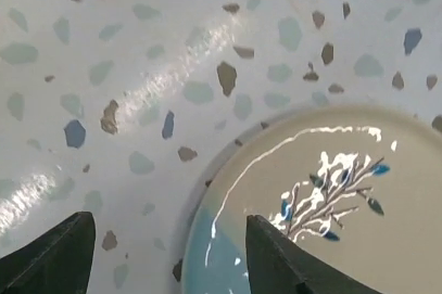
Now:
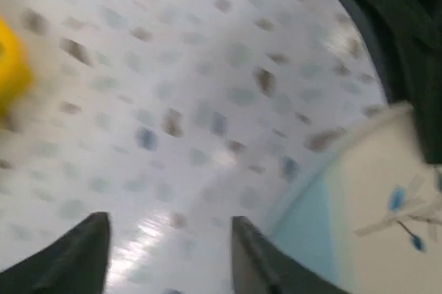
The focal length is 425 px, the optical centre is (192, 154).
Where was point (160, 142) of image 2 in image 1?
[88, 138]
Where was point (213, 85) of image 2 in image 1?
[163, 73]
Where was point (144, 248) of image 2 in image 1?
hidden
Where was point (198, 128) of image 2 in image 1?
[140, 126]
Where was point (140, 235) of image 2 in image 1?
hidden
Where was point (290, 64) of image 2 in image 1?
[257, 60]
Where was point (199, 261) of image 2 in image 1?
[130, 290]
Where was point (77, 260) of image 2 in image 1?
on the gripper
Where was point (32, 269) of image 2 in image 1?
on the gripper
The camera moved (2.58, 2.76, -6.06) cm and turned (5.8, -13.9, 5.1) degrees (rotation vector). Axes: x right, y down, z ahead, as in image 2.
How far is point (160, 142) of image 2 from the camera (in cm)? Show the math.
Same point in image 1: (88, 138)
Lens distortion: small
With the camera's turn undone = (88, 138) rotated by (-5.8, 13.9, -5.1) degrees = (194, 186)
Parallax in y = 186 − 142 = 44 px
Pixels from centre = 186 − 154 = 32 px
Depth = (focal length × move down − pixels from centre × move ahead) ÷ parallax = (425 × 2.76 − 32 × (-6.06)) ÷ 44 = (1173 − (-193.92)) ÷ 44 = 1366.92 ÷ 44 = 31.1 cm
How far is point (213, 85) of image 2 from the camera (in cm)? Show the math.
Same point in image 1: (163, 73)
Lens distortion: small
With the camera's turn undone = (163, 73) rotated by (-5.8, 13.9, -5.1) degrees = (261, 115)
Parallax in x = 261 − 213 = 48 px
Pixels from centre = 261 − 192 = 69 px
Depth = (focal length × move right − pixels from centre × move ahead) ÷ parallax = (425 × 2.58 − 69 × (-6.06)) ÷ 48 = (1096.5 − (-418.14)) ÷ 48 = 1514.64 ÷ 48 = 31.6 cm
